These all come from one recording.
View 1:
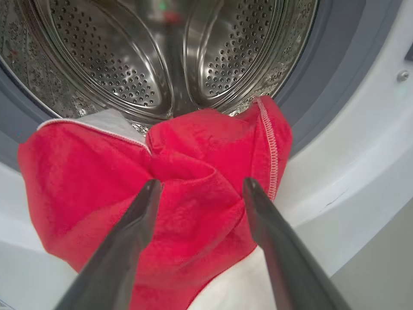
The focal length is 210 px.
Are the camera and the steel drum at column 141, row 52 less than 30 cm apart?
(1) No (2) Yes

1

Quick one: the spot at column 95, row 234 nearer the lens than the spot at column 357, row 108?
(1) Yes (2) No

1

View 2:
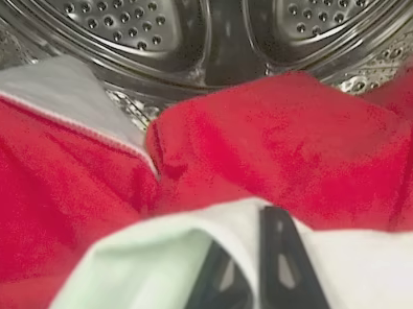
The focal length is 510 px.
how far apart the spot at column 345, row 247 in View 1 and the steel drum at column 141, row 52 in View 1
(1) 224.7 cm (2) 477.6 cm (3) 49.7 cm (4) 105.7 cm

3

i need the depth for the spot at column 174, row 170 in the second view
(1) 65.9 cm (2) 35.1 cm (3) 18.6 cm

3

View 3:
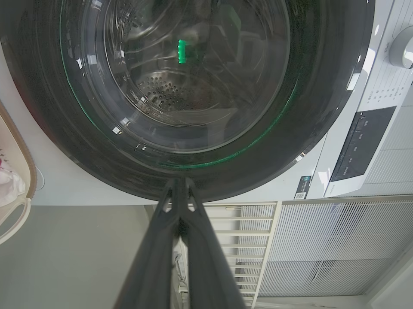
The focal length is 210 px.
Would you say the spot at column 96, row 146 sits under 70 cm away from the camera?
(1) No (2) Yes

2

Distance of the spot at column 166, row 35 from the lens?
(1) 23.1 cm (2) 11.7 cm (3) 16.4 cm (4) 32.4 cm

4

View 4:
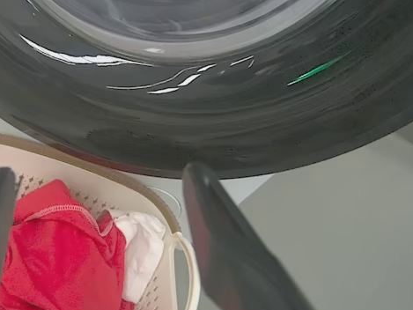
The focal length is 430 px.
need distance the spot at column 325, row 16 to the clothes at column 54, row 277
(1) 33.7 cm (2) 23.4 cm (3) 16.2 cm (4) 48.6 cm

1

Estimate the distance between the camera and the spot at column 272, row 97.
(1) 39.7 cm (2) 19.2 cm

1

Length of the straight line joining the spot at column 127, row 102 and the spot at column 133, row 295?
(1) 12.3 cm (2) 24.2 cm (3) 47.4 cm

2

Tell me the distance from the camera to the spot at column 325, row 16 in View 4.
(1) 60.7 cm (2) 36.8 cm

2

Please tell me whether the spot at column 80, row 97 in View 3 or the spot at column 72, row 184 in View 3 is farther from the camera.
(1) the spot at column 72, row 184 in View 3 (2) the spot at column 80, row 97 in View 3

1

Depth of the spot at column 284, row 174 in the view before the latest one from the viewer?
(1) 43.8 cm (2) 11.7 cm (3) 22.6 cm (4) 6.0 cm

1

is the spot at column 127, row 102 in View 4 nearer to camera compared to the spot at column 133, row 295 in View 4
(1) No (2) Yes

2

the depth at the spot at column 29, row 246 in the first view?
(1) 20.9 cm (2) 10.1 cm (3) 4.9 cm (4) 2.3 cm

1

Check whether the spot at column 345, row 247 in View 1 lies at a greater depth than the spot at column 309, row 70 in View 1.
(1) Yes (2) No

1

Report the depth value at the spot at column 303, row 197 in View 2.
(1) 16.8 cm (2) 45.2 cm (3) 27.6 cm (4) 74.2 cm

1

